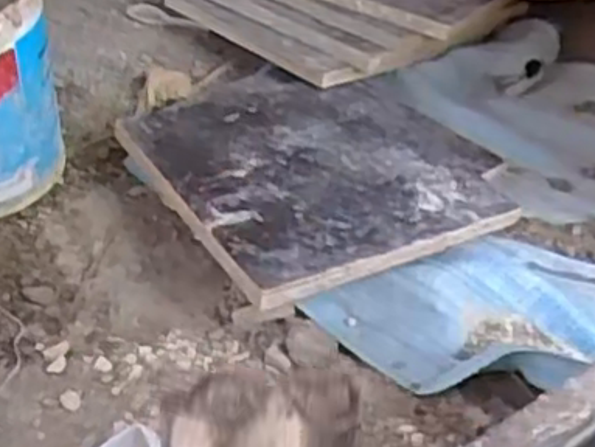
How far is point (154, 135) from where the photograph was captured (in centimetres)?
81.4

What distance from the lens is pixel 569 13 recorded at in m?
1.075

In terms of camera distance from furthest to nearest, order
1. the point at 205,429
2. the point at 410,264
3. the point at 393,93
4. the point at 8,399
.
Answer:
1. the point at 393,93
2. the point at 410,264
3. the point at 8,399
4. the point at 205,429

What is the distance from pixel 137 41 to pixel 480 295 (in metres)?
0.472

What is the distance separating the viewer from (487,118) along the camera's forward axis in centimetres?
92.5

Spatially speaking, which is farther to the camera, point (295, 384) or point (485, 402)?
point (485, 402)

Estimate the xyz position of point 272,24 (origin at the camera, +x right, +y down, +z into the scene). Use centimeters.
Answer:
(-2.4, -19.6, 95.9)

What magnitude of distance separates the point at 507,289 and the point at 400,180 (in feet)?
0.425

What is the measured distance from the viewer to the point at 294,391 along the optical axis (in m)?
0.186

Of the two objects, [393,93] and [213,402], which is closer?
[213,402]

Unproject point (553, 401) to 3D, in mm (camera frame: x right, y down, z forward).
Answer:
(142, 99, 558)

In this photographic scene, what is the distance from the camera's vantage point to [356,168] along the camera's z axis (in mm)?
820

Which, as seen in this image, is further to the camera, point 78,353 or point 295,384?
point 78,353

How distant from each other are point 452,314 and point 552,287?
0.083 metres

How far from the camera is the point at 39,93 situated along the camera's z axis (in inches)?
30.49

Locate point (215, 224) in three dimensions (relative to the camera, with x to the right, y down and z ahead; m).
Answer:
(-0.062, 0.001, 0.740)

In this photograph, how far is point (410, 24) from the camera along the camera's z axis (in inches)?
36.50

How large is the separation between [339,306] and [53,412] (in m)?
0.229

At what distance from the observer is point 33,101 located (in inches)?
30.30

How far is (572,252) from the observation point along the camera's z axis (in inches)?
32.21

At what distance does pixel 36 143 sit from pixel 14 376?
19.8 cm

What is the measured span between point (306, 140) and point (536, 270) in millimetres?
219

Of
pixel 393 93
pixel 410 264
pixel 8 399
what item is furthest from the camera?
pixel 393 93
